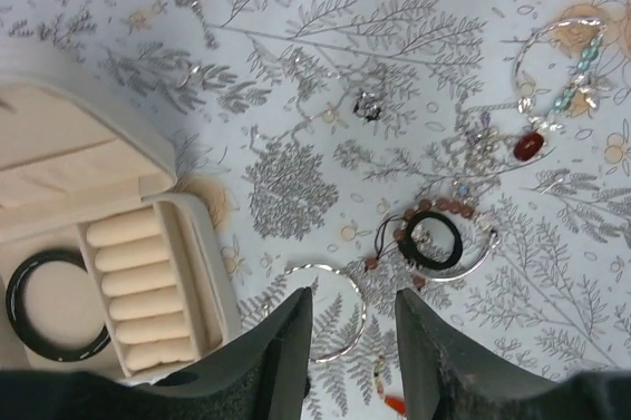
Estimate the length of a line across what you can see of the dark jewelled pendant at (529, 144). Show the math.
Real size ≈ 1.9 cm
Edges: (516, 158), (540, 135)
Size in the image = √((540 − 516)² + (158 − 135)²) = 33 px
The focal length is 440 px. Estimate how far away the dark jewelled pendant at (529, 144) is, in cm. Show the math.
Depth = focal length × real size ÷ size in the image = 440 × 1.9 ÷ 33 = 25.3 cm
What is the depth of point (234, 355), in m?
0.088
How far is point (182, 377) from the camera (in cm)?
7.5
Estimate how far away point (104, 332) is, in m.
0.287
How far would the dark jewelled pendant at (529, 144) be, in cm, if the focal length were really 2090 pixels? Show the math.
Depth = focal length × real size ÷ size in the image = 2090 × 1.9 ÷ 33 = 120.3 cm
